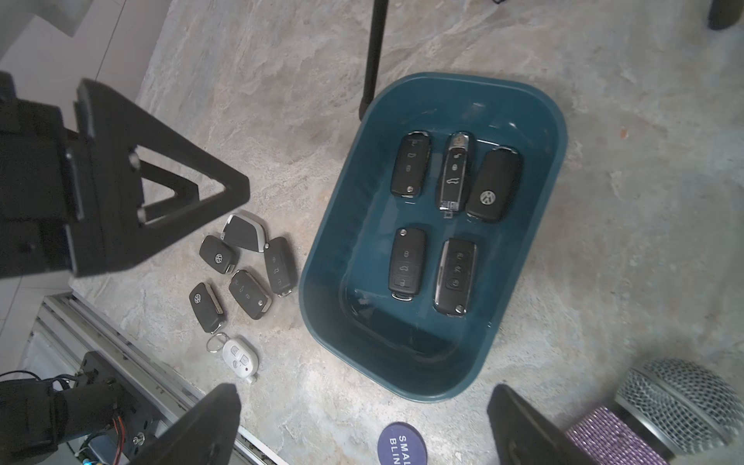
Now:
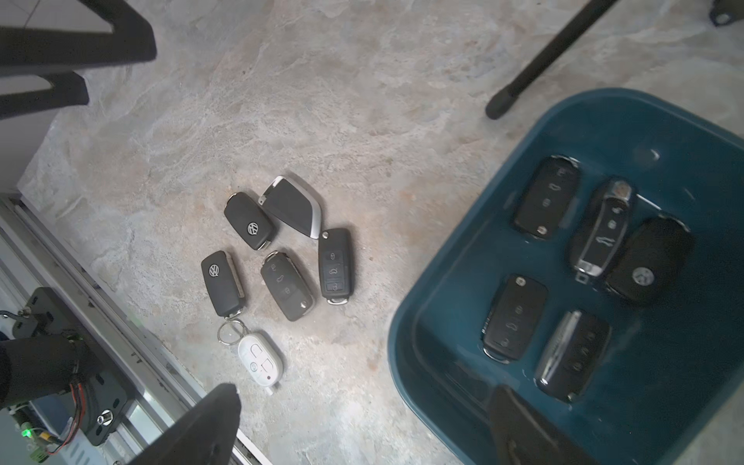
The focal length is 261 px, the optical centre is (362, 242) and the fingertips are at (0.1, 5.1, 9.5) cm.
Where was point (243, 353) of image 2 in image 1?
[227, 356]
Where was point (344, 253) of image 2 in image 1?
[282, 254]
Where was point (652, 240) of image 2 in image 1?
[489, 168]
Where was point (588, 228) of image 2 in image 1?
[441, 176]
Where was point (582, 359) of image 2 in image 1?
[457, 276]
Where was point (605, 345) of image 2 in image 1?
[474, 259]
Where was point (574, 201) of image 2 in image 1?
[433, 160]
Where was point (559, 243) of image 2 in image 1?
[430, 195]
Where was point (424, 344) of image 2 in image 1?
[349, 304]
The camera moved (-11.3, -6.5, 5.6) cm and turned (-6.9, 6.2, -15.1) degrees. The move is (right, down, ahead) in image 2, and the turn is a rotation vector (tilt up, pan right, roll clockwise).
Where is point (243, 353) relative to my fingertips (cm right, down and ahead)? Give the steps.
Match in image 1: (227, 356)
Lens distortion: small
With the camera's turn undone = (227, 356) rotated by (6.9, -6.2, 15.1) degrees = (173, 284)
Disparity in x = 173 - 243 = -70 px
Pixels from centre = 173 - 362 = -189 px
Depth = (focal length * move right - pixels from centre * move ahead) / disparity = (261 * (-11.3) - (-189) * 5.6) / (-70) = (-2949.3 - (-1058.4)) / (-70) = -1890.9 / (-70) = 27.0 cm
Right of the camera ~ -12.2 cm
Down from the camera ~ 10.7 cm
From the fingertips = (right, down, depth) - fingertips = (-12.2, 10.7, 27.0) - (0.1, 5.1, 9.5) = (-12.3, 5.6, 17.5) cm
Between the fingers? no
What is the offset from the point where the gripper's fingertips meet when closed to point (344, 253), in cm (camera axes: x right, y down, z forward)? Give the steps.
Match in image 1: (282, 254)
Lens distortion: small
With the camera's turn undone = (282, 254) rotated by (6.9, -6.2, 15.1) degrees = (253, 197)
Disparity in x = 253 - 344 = -91 px
Pixels from centre = 253 - 362 = -109 px
Depth = (focal length * move right - pixels from centre * move ahead) / disparity = (261 * (-11.3) - (-109) * 5.6) / (-91) = (-2949.3 - (-610.4)) / (-91) = -2338.9 / (-91) = 25.7 cm
Right of the camera ~ -1.7 cm
Down from the camera ~ 0.9 cm
From the fingertips = (right, down, depth) - fingertips = (-1.7, 0.9, 25.7) - (0.1, 5.1, 9.5) = (-1.8, -4.2, 16.2) cm
Between the fingers? no
